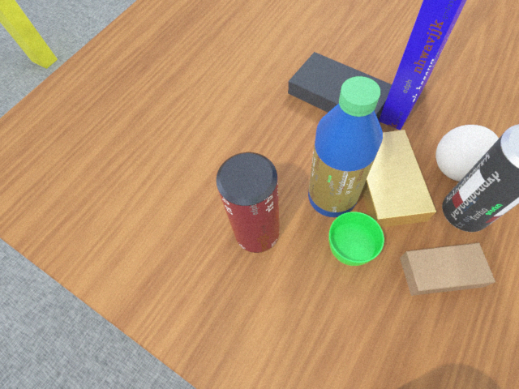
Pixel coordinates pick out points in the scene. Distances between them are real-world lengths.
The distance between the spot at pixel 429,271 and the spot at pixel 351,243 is 0.083 m.
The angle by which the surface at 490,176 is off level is 90°.
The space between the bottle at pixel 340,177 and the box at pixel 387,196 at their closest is 0.006 m.
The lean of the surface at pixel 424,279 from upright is 90°.
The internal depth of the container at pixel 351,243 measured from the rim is 0.023 m.
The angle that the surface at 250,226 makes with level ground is 90°.
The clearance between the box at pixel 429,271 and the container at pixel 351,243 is 0.024 m.
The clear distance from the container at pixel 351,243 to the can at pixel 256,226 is 0.055 m.
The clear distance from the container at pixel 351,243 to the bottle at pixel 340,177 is 0.007 m.
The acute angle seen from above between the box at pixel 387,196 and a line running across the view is 84°.
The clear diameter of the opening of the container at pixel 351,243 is 0.056 m.
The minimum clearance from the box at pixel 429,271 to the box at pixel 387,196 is 0.038 m.
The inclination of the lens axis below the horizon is 62°.
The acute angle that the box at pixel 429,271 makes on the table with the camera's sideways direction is 6°.
